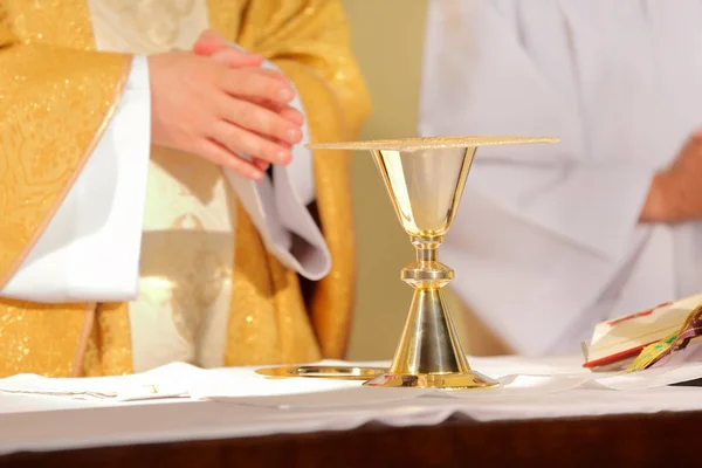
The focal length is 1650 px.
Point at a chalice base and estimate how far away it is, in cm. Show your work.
Position in the image: (435, 380)
Endpoints: (366, 382), (499, 384)
Apparent size = sqrt((499 - 366)**2 + (384 - 382)**2) = 133 px
True size ~ 10.5 cm
Distance = focal length * true size / apparent size = 1650 * 10.5 / 133 = 130.3 cm
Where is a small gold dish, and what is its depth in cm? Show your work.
Position in the image: (324, 372)
Endpoints: (256, 371), (386, 371)
Apparent size = 386 - 256 = 130 px
True size ~ 11.7 cm
Distance = focal length * true size / apparent size = 1650 * 11.7 / 130 = 148.5 cm
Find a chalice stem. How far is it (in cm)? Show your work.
Position in the image: (428, 317)
Endpoints: (426, 236), (431, 372)
Apparent size = sqrt((431 - 426)**2 + (372 - 236)**2) = 136 px
True size ~ 11.1 cm
Distance = focal length * true size / apparent size = 1650 * 11.1 / 136 = 134.7 cm
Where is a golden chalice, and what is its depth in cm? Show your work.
Position in the image: (426, 228)
Endpoints: (419, 385), (431, 139)
Apparent size = sqrt((431 - 419)**2 + (385 - 139)**2) = 246 px
True size ~ 20.1 cm
Distance = focal length * true size / apparent size = 1650 * 20.1 / 246 = 134.8 cm
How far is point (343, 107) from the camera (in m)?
2.000
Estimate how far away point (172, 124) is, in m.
1.785
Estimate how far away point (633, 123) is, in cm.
204.4
